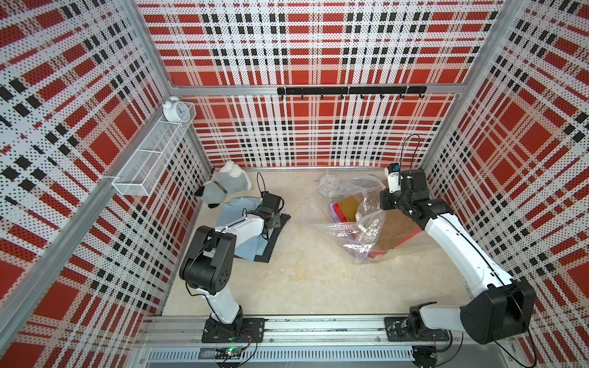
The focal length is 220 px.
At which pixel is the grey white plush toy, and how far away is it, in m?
(232, 177), 1.078 m
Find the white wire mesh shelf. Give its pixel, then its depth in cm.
(140, 176), 69.8 cm
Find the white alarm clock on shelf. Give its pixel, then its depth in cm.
(175, 110), 81.1 cm
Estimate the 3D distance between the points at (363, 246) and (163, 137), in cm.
82.0
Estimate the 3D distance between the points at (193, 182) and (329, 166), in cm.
73.3
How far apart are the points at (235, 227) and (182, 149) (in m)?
0.669
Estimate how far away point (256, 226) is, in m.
0.662
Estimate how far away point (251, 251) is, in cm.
87.2
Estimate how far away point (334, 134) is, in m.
1.136
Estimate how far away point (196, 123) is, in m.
1.058
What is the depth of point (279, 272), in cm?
88.0
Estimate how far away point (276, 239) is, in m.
0.967
